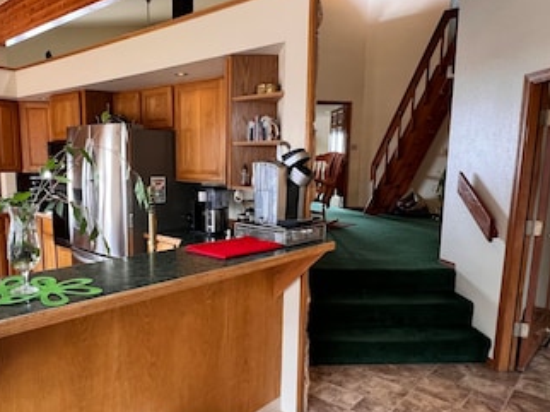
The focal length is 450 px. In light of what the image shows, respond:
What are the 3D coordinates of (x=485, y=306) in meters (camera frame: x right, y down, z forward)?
(1.73, 0.85, 3.77)

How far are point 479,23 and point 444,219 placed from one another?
5.56 ft

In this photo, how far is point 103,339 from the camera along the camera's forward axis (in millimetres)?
1760

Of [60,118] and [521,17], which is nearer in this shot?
[521,17]

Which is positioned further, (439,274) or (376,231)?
(376,231)

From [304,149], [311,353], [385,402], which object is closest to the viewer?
[304,149]

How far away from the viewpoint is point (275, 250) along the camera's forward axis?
7.37ft

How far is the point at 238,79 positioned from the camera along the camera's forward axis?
9.97 ft

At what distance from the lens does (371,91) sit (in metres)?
8.48

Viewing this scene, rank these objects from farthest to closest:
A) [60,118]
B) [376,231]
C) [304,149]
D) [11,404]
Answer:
[376,231] > [60,118] > [304,149] > [11,404]

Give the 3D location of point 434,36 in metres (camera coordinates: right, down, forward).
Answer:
(2.27, -2.41, 6.81)

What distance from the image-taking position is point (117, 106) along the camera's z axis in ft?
15.3

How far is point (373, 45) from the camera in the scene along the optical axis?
845cm

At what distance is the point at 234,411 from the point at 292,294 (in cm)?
75

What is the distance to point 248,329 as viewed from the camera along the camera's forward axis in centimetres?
251

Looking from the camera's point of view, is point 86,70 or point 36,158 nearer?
point 86,70

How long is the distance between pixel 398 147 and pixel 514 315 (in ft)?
13.0

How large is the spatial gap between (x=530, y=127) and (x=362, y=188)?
17.1 ft

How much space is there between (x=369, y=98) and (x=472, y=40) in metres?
4.52

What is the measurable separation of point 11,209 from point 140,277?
1.62ft

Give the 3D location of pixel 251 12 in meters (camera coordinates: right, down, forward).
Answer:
(-0.15, -1.18, 2.85)

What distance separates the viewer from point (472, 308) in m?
3.92

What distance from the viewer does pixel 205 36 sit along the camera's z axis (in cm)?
314
